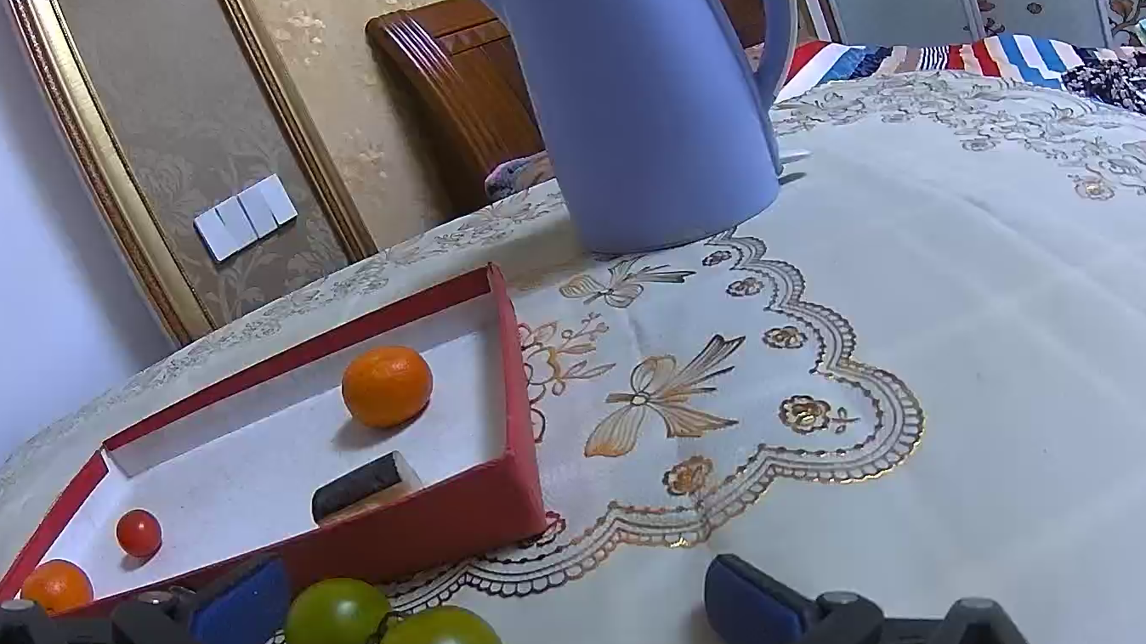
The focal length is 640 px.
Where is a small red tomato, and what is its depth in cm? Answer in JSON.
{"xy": [138, 528], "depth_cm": 29.7}
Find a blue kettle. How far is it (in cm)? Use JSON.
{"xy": [649, 98], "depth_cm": 33.4}
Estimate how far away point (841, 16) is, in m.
2.575
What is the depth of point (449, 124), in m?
1.166
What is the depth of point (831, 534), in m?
0.152
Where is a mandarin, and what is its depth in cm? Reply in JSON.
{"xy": [388, 382], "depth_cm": 29.1}
